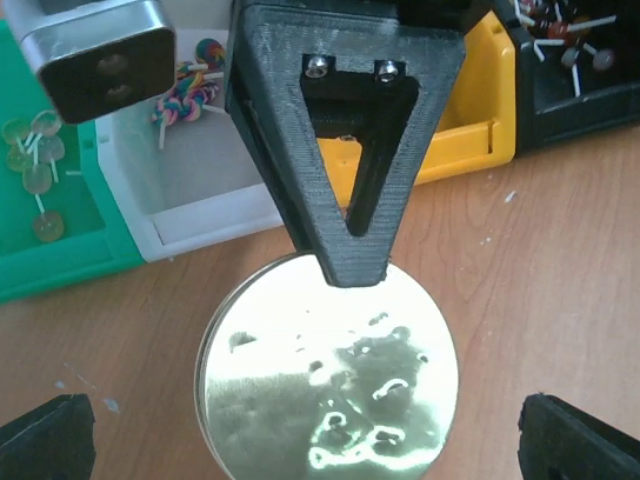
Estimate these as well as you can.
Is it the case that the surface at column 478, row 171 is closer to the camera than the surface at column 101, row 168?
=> No
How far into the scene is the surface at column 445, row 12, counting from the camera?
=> 13.1 cm
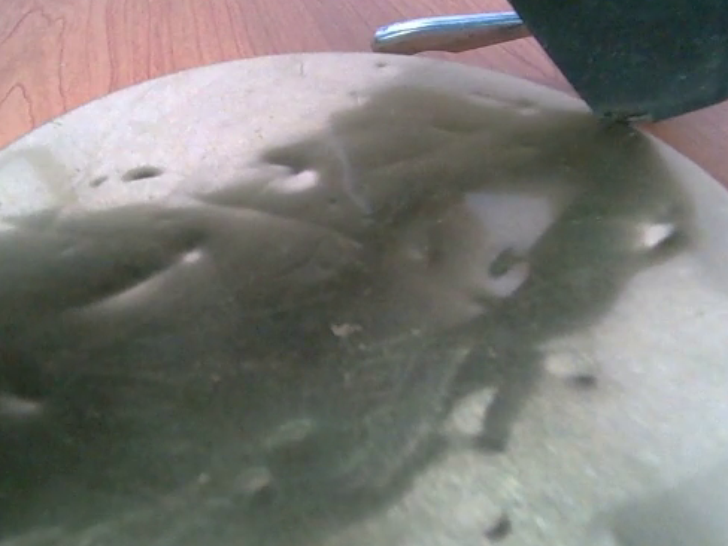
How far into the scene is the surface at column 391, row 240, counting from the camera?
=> 5.3 cm
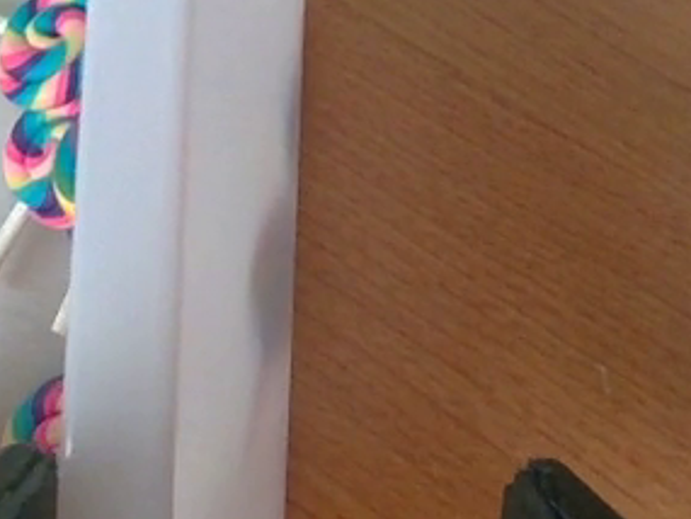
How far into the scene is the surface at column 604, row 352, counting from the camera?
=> 15.4 cm
